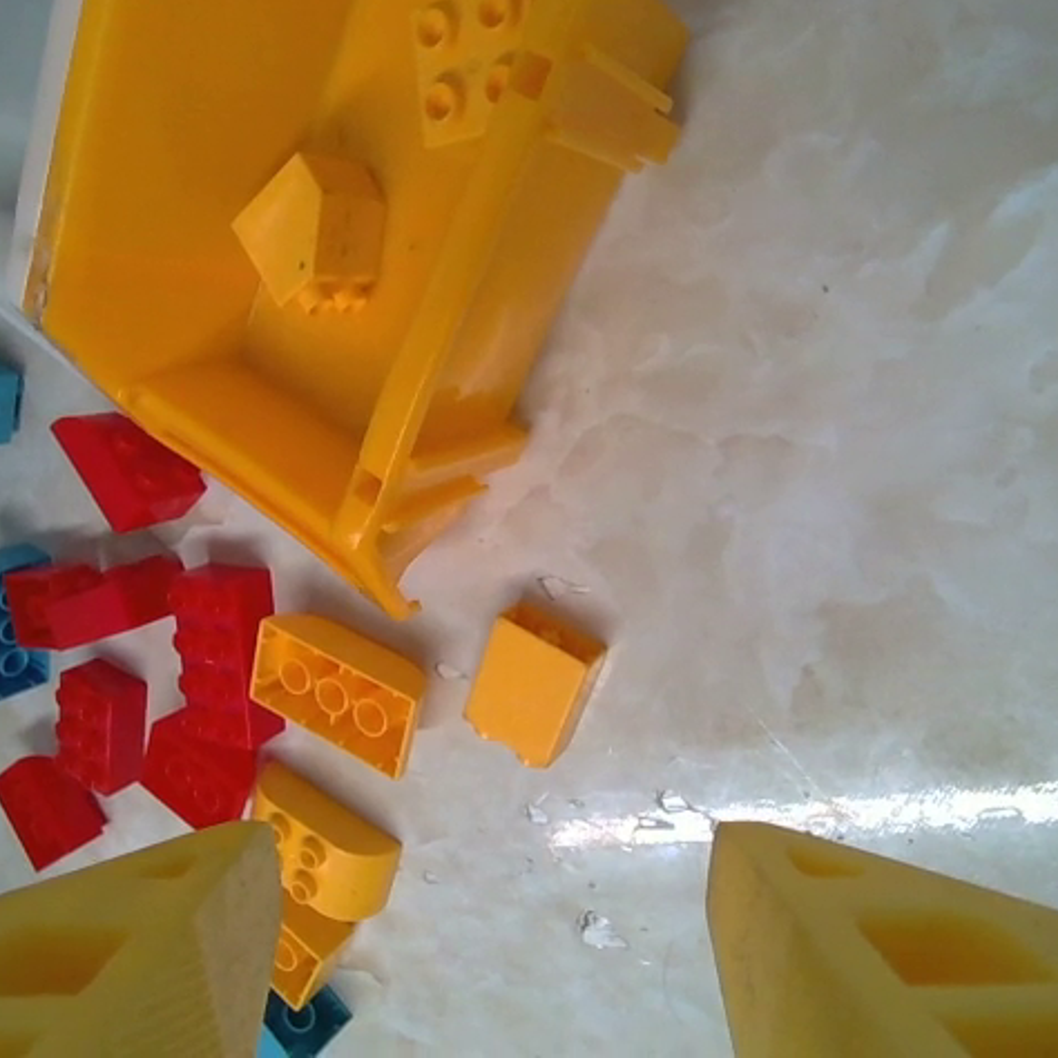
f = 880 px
Query: Is the orange lego @ (541, 661) too wide to go between the gripper's fingers at their full opening of 0.07 m?
Result: no
Query: is the orange lego @ (541, 661) left or right of the orange-yellow bin @ (322, 427) in this picture?
Result: right
Query: In image coordinates, must the orange lego @ (541, 661) move up or down to reach the orange-yellow bin @ (322, 427)?
Result: up
